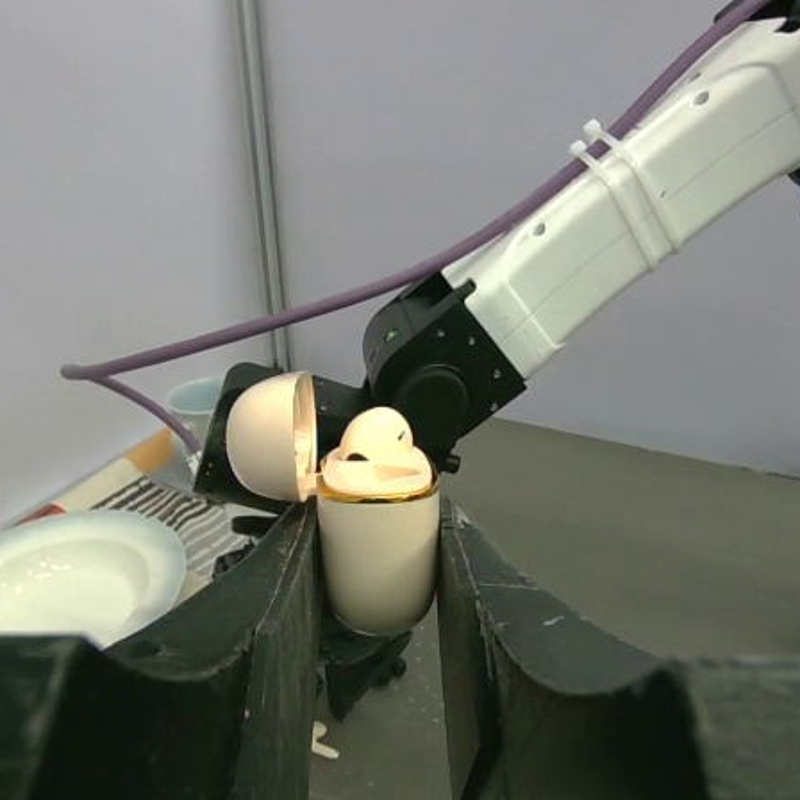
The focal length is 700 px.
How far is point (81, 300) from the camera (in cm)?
75.2
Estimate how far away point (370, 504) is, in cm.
11.7
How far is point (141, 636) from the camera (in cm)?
7.9
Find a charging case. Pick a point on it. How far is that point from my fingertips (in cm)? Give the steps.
Where the fingertips would meet: pixel (379, 519), depth ≈ 14.9 cm
Charging case: pixel (379, 500), depth ≈ 11.7 cm
Forward = object depth - fingertip depth = 11.7 - 14.9 = -3.2 cm
Right of the fingertips ≈ 0.0 cm
Down from the fingertips ≈ -0.7 cm
Straight-line distance = √(forward² + right² + down²) = √((-3.2)² + 0.0² + (-0.7)²) = 3.3 cm
